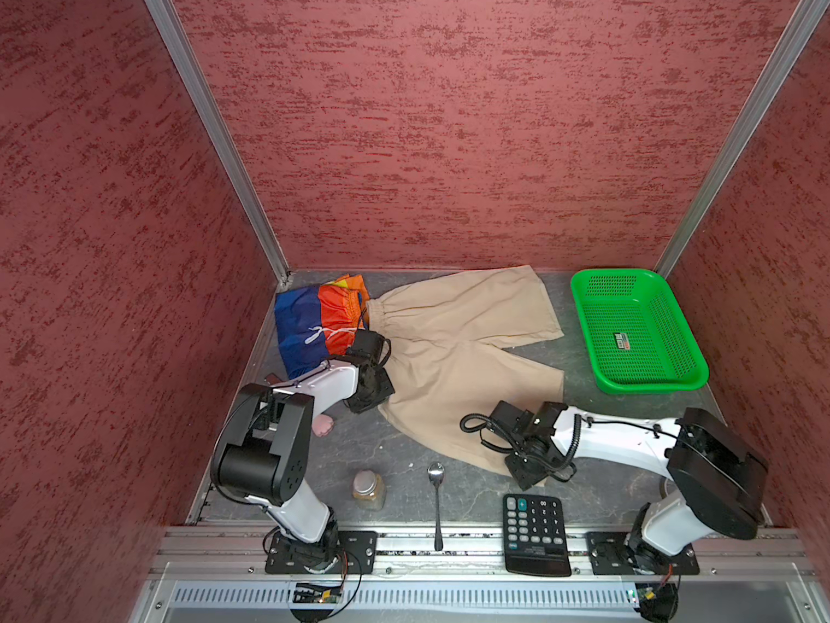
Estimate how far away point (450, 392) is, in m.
0.964
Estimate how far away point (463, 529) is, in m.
0.797
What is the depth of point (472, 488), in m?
0.833
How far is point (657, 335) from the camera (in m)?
1.082
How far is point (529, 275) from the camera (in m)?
1.222
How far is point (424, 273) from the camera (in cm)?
125.2
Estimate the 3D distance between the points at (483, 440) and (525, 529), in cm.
21.7
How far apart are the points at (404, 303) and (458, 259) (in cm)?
23.9
